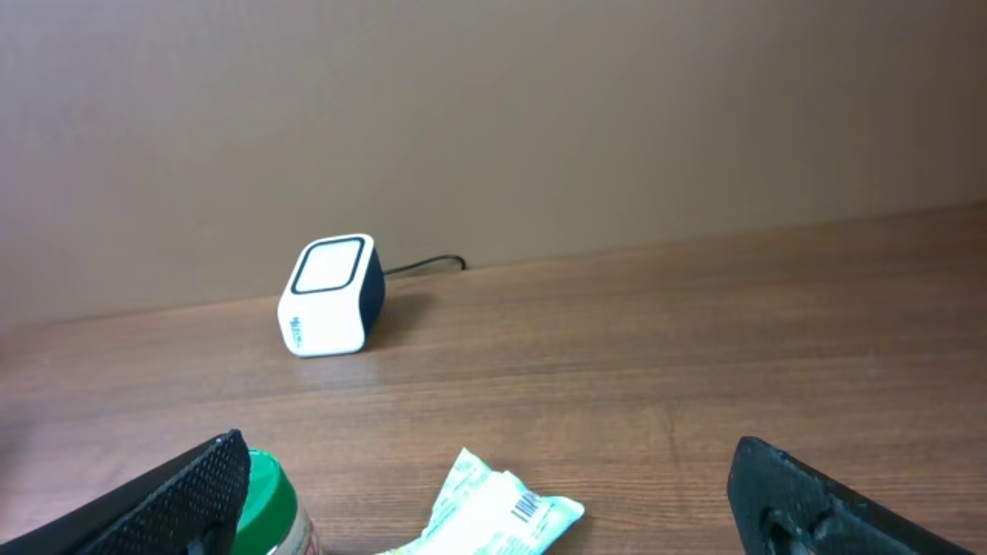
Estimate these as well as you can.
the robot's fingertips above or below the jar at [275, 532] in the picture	above
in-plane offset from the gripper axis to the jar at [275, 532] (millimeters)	100 to the left; 133 down
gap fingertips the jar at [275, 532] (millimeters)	188
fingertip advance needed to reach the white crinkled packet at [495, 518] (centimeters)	12
